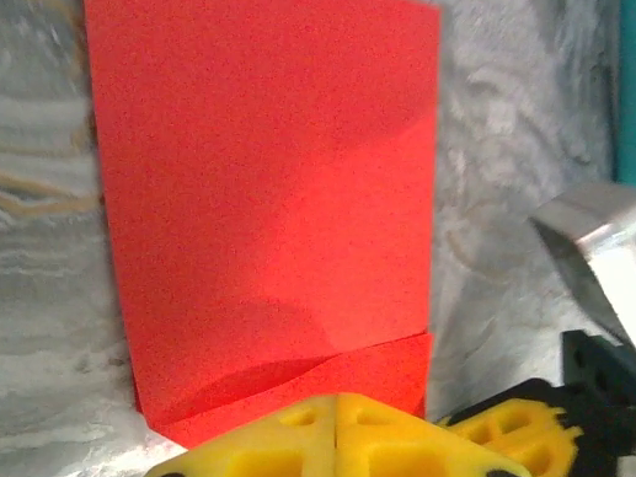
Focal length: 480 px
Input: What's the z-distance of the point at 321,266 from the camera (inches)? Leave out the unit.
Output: 5.4
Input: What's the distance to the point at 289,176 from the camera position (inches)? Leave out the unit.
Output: 5.1
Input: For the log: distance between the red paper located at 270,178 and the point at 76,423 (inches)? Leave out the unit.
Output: 2.7
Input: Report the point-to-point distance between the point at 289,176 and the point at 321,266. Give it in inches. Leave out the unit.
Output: 1.1
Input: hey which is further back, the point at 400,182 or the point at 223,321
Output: point at 400,182
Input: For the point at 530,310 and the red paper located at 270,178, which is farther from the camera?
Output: point at 530,310
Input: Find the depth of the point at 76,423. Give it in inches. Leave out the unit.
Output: 3.8
